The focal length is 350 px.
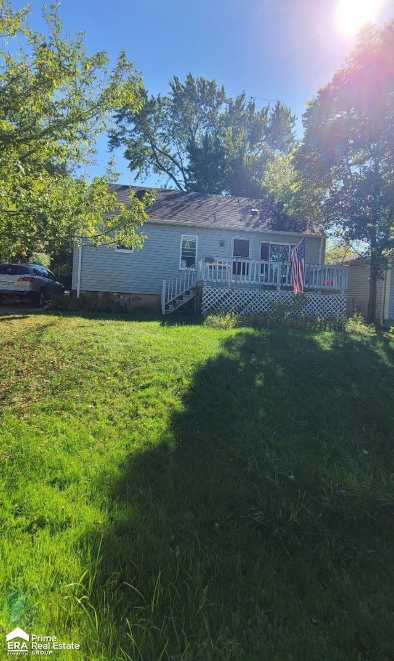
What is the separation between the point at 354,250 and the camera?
47.3 feet

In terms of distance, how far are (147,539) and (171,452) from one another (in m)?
1.12

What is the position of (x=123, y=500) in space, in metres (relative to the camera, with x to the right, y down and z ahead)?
(-0.57, 1.32, 2.70)

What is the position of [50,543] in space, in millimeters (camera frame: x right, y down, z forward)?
(-935, 1355, 2223)

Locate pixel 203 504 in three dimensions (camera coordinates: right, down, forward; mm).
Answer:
(50, 1351, 2711)

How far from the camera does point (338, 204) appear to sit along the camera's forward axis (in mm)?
11477

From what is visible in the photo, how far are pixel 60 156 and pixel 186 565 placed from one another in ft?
22.2

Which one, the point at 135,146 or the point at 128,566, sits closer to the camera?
the point at 128,566

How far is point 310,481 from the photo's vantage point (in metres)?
3.06

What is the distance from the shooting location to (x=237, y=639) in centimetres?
170

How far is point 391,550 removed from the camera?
2371 mm

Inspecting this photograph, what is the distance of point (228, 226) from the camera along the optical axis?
1424 centimetres

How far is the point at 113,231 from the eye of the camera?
8688 mm

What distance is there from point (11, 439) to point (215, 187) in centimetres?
2987

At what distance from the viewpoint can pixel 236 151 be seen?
3008 centimetres

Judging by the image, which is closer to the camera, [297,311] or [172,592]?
[172,592]

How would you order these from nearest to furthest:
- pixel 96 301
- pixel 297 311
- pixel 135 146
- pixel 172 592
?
pixel 172 592 < pixel 297 311 < pixel 96 301 < pixel 135 146

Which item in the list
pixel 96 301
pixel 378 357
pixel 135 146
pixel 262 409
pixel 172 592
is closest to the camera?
pixel 172 592

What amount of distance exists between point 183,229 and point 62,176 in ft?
25.0

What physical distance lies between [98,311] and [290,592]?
1112 centimetres

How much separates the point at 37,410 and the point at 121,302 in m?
8.92

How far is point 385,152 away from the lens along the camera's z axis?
10.3 meters

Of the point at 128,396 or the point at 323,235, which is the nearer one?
the point at 128,396
